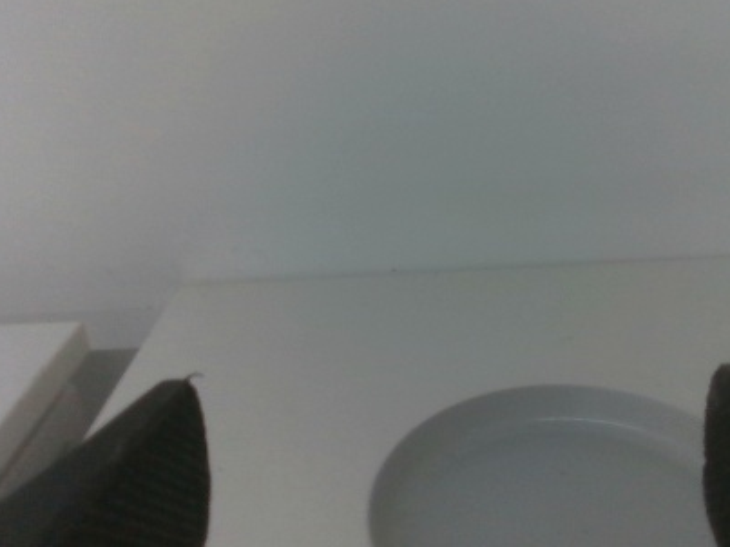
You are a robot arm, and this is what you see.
### How far forward of the tool tip is the grey-blue bowl at 547,475, along the tool axis in cm?
24.7 centimetres

### Would you say the grey-blue bowl at 547,475 is left or right of the gripper?
Right

### What's the vertical misalignment between the gripper heading and the grey-blue bowl at 547,475, seen in the wrist cam in cm?
Down by 20.0 centimetres

